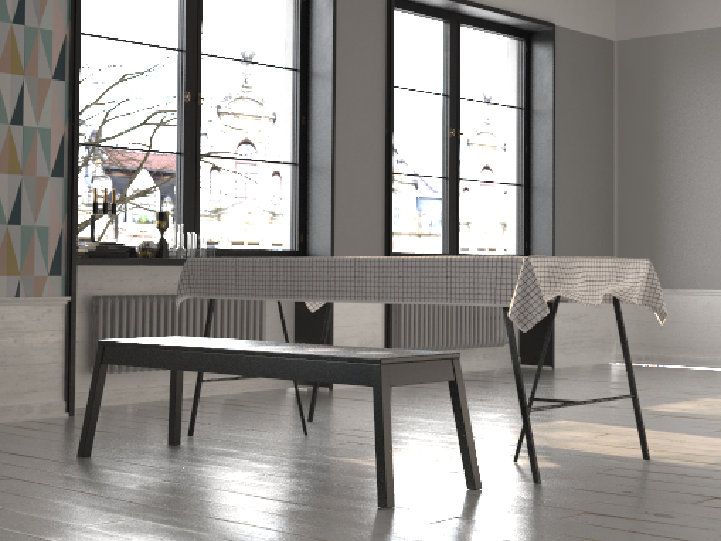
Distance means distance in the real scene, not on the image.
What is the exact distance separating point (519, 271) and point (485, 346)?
4.92 meters

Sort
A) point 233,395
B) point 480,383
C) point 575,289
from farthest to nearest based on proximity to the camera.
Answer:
point 480,383, point 233,395, point 575,289

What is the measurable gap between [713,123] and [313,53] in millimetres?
3384

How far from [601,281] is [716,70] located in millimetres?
5359

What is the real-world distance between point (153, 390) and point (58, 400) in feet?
2.68

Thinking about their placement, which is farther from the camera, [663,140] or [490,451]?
[663,140]

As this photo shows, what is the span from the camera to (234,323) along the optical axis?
7536 mm

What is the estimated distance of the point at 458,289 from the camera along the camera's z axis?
4494 millimetres

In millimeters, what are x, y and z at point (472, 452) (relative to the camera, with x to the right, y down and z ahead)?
(377, 610, 4212)

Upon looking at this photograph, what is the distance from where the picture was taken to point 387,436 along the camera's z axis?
12.9ft

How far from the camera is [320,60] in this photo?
7810 millimetres

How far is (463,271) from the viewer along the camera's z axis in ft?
14.7

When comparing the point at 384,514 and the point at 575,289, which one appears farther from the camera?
the point at 575,289

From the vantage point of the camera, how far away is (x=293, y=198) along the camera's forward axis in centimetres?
788

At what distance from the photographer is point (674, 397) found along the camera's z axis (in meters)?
7.21

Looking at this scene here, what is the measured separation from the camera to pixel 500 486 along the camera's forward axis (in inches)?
168

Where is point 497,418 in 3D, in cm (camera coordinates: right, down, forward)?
(69, 74, 624)

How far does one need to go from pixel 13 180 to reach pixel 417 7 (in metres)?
3.41

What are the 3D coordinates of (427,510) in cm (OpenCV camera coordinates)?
(21, 73, 386)

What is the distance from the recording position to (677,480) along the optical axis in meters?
4.34

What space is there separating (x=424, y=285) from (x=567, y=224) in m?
5.15

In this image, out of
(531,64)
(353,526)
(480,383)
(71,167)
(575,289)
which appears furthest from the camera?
(531,64)

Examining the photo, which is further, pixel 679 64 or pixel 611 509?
pixel 679 64
